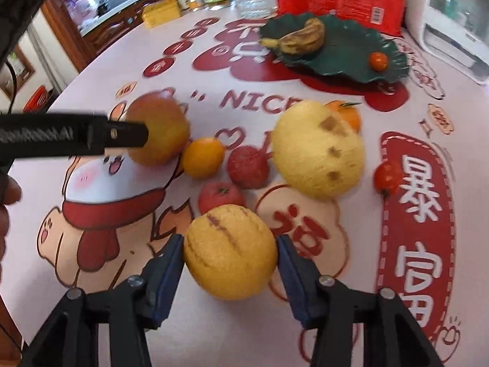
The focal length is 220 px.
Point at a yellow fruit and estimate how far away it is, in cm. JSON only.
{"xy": [230, 249], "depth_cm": 9.8}
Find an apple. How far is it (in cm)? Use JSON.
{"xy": [157, 108], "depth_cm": 15.9}
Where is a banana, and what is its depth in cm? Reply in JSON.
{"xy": [305, 41], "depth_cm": 22.1}
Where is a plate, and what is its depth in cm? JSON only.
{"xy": [346, 51], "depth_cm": 24.9}
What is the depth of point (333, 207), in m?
0.155
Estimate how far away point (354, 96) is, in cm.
20.9
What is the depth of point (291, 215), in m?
0.159
